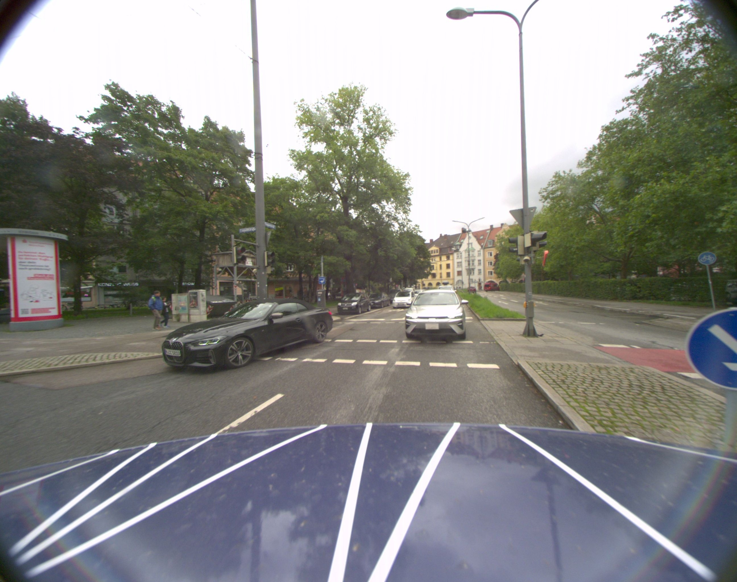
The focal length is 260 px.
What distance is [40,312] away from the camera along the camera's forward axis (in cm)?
1118

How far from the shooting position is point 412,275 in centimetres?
6607

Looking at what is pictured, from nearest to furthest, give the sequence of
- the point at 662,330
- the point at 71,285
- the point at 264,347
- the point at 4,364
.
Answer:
the point at 264,347, the point at 4,364, the point at 662,330, the point at 71,285

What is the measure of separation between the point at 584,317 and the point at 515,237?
52.7 meters

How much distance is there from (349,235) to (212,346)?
2109 centimetres

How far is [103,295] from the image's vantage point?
36.2 meters

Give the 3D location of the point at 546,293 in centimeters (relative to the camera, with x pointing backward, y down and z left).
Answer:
(-3718, -9, -2532)

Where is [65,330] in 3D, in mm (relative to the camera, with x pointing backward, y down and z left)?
(-11674, 1662, 13750)

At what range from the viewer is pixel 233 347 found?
534 cm

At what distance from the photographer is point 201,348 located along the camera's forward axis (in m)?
5.00

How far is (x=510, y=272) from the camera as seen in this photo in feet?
198

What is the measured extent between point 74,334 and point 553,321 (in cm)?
2119

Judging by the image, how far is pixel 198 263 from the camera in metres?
18.0

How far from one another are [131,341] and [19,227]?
9.58m

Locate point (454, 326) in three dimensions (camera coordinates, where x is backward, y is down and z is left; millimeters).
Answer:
(-7534, 953, -2453)

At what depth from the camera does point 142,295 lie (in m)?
26.6

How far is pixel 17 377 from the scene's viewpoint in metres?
5.43

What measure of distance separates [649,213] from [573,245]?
635 inches

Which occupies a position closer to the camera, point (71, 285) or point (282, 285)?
point (71, 285)

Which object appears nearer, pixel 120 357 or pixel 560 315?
pixel 120 357

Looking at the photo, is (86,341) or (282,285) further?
(282,285)

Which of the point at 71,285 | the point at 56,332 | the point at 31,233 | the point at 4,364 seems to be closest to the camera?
the point at 4,364

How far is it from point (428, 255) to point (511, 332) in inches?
2402
